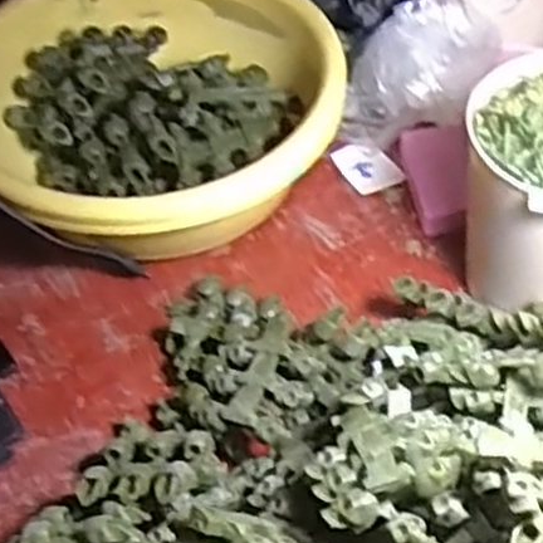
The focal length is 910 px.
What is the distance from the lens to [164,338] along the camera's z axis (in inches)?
20.09

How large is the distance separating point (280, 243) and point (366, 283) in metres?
0.060

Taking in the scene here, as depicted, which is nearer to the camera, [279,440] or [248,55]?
[279,440]

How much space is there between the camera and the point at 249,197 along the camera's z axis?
483 mm

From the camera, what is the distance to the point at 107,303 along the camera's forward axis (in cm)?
53.8

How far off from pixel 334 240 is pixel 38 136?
19.2cm

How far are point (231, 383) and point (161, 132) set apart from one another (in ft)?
0.490

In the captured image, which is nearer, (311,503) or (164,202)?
(311,503)

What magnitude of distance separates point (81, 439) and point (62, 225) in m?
0.112

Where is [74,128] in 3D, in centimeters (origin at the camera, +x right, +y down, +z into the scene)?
(-11.6, -8.4, 55.5)

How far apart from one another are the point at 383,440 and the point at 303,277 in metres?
0.190

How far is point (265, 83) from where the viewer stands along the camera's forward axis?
0.577 meters

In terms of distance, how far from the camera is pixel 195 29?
0.611 metres

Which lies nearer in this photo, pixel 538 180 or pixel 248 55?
pixel 538 180

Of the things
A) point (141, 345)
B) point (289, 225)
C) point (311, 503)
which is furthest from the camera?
point (289, 225)

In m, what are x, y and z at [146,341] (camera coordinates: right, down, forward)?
(-0.070, 0.039, 0.516)

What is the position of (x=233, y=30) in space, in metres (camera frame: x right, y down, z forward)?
(-0.025, -0.158, 0.613)

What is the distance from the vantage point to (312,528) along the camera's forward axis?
15.00 inches

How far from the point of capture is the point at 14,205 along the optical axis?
48.6 centimetres

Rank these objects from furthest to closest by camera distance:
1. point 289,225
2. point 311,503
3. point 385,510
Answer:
1. point 289,225
2. point 311,503
3. point 385,510

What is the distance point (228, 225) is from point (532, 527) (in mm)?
252

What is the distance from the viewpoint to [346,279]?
54.4 cm

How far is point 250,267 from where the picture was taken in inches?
21.53
